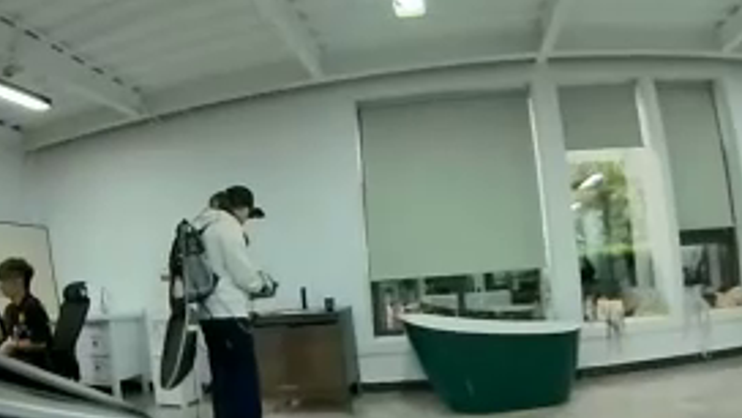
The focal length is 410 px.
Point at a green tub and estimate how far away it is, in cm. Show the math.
Location: (481, 367)
Edge pixels: (422, 362), (574, 369)
Span in pixels = √((574 − 422)² + (369 − 362)²) = 152 px
Real span ≈ 100.8 cm
Depth = focal length × real span / span in pixels = 410 × 100.8 / 152 = 271.9 cm
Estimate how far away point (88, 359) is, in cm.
300.4
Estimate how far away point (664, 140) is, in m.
3.206
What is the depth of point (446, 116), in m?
3.484
